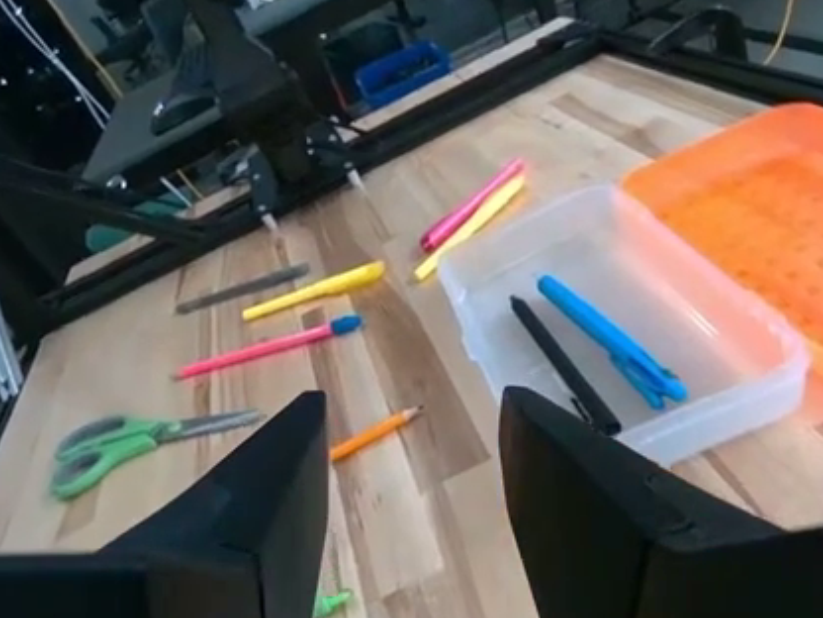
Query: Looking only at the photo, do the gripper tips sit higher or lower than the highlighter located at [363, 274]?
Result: Lower
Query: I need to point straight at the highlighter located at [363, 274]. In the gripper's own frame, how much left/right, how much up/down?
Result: Left by 0.001 m, down by 0.110 m
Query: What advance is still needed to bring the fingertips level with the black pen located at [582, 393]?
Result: Roughly 0.209 m
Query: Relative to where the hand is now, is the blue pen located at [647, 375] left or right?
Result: Right
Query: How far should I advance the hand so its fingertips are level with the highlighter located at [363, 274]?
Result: Roughly 0.416 m
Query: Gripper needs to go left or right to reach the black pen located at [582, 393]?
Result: Right
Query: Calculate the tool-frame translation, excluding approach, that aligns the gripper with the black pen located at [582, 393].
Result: Right by 0.114 m, down by 0.109 m
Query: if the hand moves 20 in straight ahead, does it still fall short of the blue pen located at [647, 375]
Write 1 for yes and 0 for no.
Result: 0
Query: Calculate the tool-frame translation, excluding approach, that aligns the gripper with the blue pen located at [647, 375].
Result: Right by 0.141 m, down by 0.093 m
